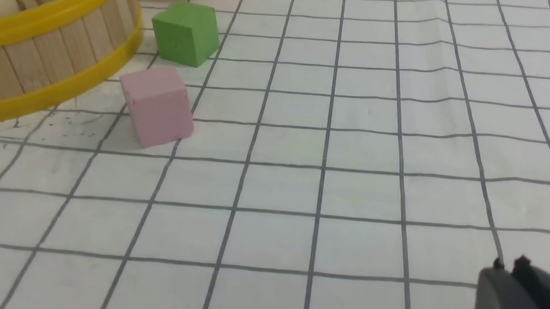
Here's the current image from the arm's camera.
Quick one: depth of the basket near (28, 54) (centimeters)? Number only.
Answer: 35.6
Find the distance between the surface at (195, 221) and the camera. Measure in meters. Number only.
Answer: 0.295
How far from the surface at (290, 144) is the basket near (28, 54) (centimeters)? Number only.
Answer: 18.3
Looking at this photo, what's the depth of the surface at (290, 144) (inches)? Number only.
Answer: 13.5
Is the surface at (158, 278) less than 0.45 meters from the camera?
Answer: Yes
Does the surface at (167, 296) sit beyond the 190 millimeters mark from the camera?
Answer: Yes
